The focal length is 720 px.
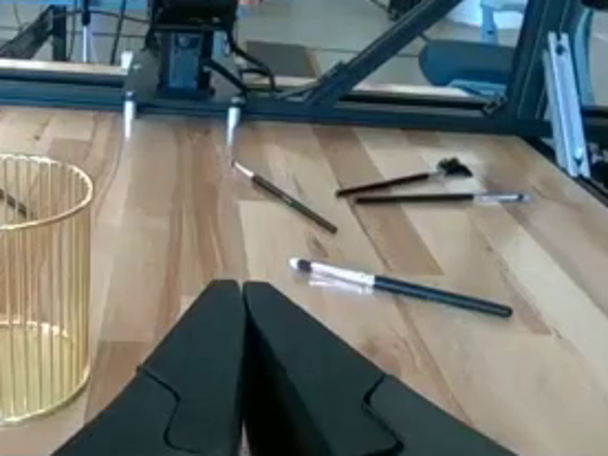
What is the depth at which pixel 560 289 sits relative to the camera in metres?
0.506

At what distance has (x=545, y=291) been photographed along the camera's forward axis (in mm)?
503

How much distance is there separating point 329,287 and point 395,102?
1.290 feet

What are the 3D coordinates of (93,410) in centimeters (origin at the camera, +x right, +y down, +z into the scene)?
(-10.0, 8.7, 33.0)

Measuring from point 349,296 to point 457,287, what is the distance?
76 millimetres

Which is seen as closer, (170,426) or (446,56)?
(170,426)

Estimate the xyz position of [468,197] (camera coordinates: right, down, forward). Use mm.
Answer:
(134, -27, 629)

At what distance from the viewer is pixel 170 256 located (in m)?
0.475

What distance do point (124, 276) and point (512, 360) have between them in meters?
0.232

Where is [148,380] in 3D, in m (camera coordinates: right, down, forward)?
(-0.016, 0.015, 0.071)

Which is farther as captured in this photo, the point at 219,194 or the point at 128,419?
the point at 219,194

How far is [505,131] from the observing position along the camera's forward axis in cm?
80.2

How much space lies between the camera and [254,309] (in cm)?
9.5

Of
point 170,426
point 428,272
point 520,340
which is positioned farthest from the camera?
point 428,272

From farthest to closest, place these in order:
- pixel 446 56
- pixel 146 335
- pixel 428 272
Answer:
pixel 446 56 > pixel 428 272 > pixel 146 335

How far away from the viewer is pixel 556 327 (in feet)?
1.525

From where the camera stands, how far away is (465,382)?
0.400m

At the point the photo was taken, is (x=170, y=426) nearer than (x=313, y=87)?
Yes

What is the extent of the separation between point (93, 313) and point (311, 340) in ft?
1.116

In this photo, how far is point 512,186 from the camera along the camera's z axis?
2.198 ft

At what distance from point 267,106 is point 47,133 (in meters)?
0.232

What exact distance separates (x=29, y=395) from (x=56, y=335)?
31 millimetres

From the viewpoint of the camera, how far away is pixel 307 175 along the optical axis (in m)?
0.632
